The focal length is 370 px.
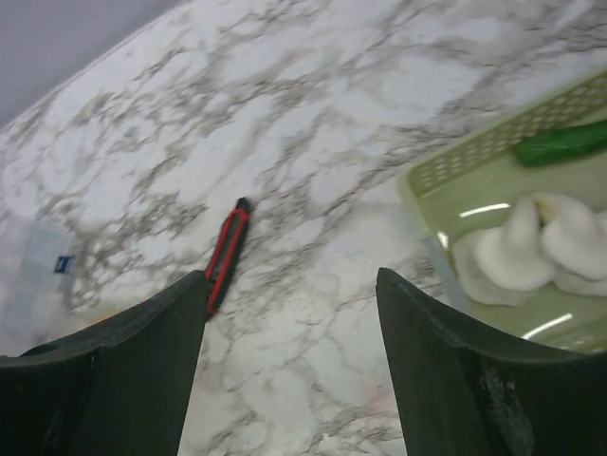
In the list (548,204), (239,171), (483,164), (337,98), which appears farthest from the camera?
(239,171)

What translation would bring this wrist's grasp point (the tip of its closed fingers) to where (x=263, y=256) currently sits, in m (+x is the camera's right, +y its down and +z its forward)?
(-0.046, 0.012, 0.307)

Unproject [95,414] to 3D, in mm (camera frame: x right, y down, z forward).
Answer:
(-40, 35, 70)

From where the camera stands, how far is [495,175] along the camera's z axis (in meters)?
0.372

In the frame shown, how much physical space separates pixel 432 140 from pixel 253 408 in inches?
14.43

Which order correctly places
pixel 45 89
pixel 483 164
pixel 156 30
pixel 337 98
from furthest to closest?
pixel 45 89 > pixel 156 30 > pixel 337 98 > pixel 483 164

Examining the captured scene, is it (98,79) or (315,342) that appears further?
(98,79)

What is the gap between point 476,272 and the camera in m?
0.335

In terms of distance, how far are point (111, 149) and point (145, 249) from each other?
0.585 ft

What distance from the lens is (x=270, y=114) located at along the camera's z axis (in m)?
0.480

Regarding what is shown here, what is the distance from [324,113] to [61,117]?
1.572 ft

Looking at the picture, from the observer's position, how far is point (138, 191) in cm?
54.2

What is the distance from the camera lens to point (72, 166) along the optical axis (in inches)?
23.68

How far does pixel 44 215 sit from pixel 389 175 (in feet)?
1.845

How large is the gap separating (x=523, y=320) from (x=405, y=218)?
14.8cm

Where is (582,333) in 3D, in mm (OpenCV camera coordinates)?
(247, 93, 328)

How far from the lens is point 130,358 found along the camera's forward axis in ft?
0.275

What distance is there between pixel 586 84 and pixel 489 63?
121 mm

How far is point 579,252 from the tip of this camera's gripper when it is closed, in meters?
0.254

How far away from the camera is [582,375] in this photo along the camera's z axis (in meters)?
0.043

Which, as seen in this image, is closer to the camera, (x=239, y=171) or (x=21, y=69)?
(x=239, y=171)

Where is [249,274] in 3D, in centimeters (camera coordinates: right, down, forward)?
(-6.9, 5.4, 45.9)

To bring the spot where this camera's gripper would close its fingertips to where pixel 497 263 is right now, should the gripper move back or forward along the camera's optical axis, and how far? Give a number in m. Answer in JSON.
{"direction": "forward", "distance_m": 0.161}

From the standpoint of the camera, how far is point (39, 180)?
627 mm

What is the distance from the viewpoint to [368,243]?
412mm

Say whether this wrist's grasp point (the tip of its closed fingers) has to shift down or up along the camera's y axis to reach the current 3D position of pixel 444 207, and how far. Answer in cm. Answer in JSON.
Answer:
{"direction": "up", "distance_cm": 4.3}

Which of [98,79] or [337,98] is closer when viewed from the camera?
[337,98]
